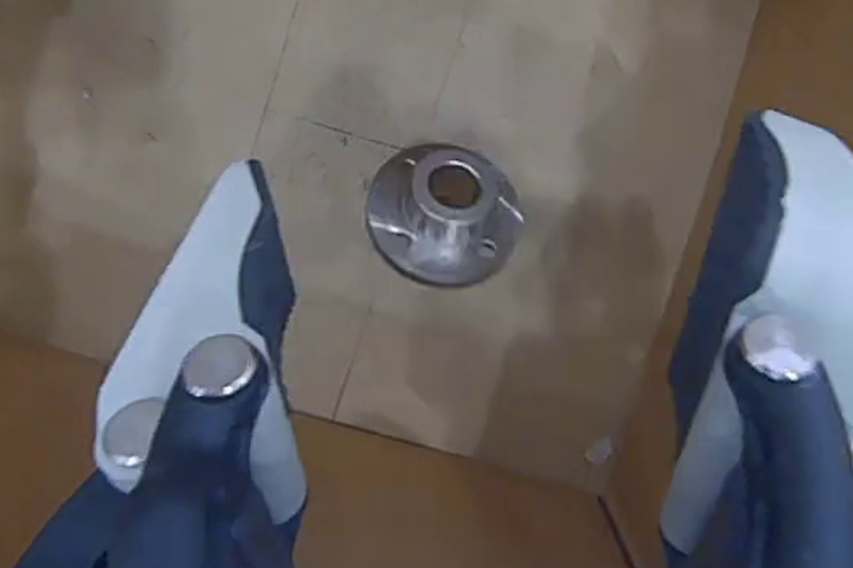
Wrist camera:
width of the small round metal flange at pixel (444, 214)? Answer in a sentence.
A grasp on the small round metal flange at pixel (444, 214) requires a jaw opening of about 0.061 m.
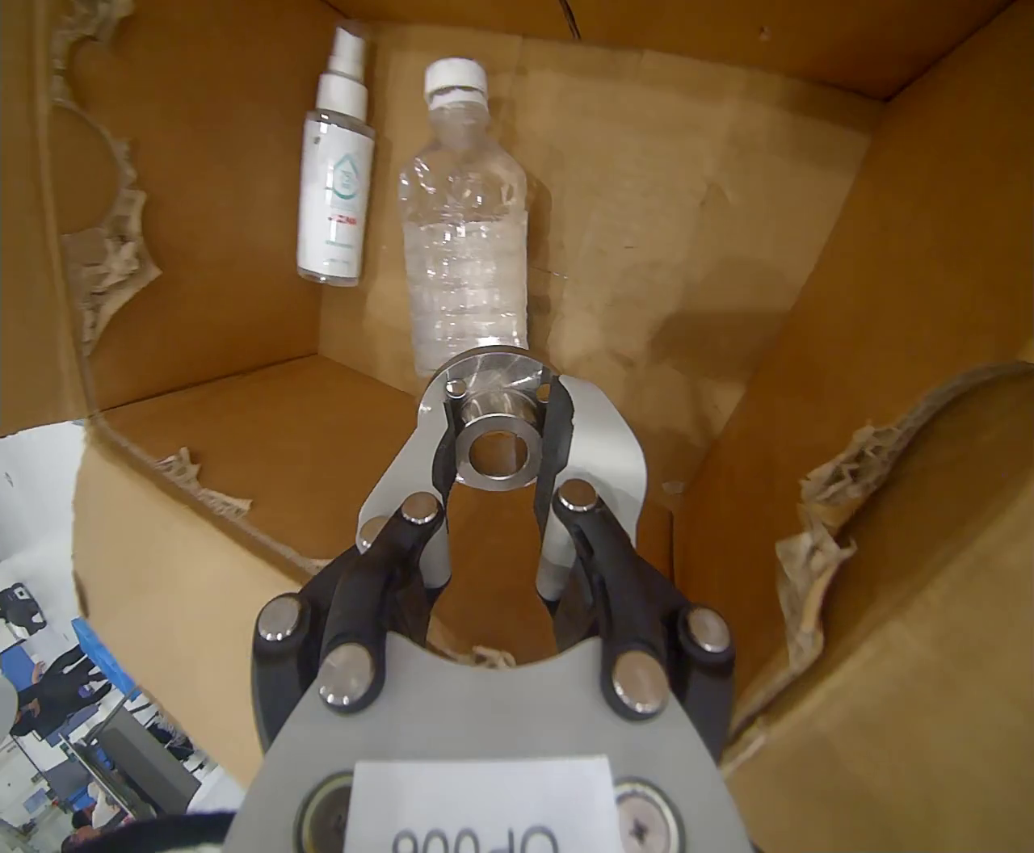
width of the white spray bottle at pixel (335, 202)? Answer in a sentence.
A grasp on the white spray bottle at pixel (335, 202) requires a jaw opening of about 0.040 m.
